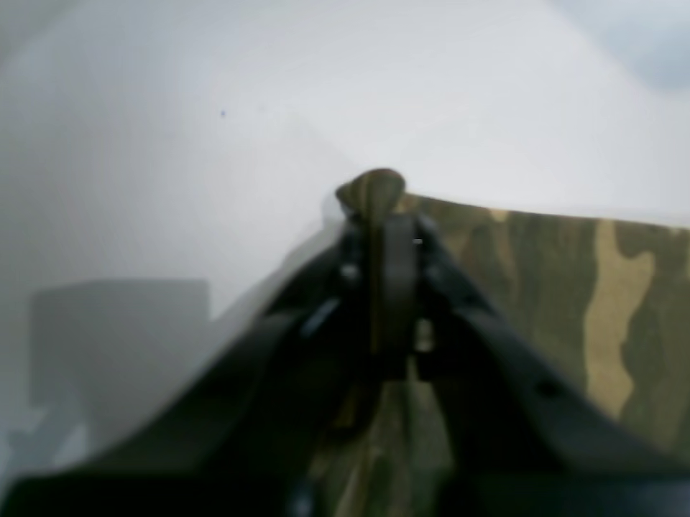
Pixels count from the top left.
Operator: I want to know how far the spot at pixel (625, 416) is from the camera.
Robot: Approx. 5.4 in
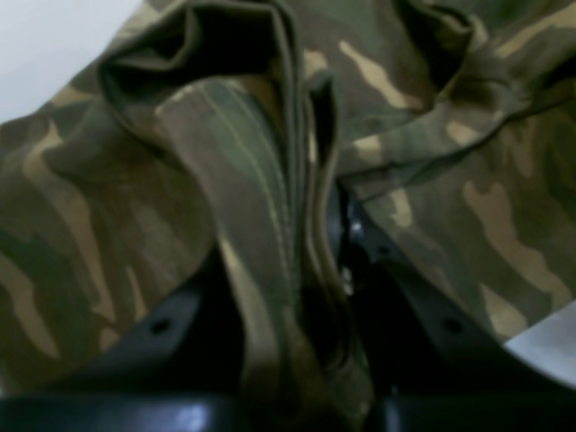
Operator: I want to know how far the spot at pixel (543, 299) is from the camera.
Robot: Approx. 6.1 in
